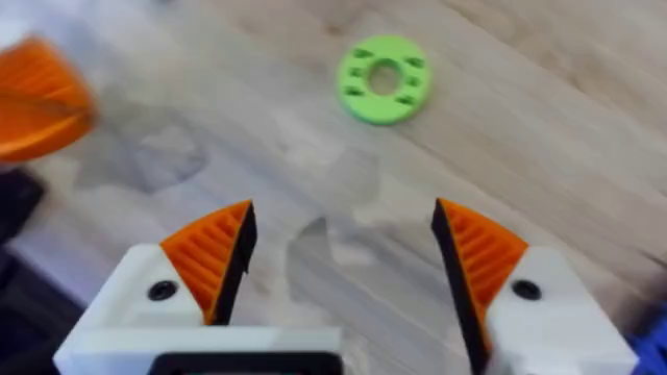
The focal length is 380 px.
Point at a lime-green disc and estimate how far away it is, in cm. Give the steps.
Position in the image: (383, 50)
Edge pixels: (338, 80), (429, 80)
Size in the image = 429 - 338 = 91 px
Real size ≈ 8.9 cm
Depth = focal length × real size / size in the image = 380 × 8.9 / 91 = 37.2 cm
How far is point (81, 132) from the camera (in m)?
0.234
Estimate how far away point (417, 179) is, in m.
0.379
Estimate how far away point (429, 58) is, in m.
0.384
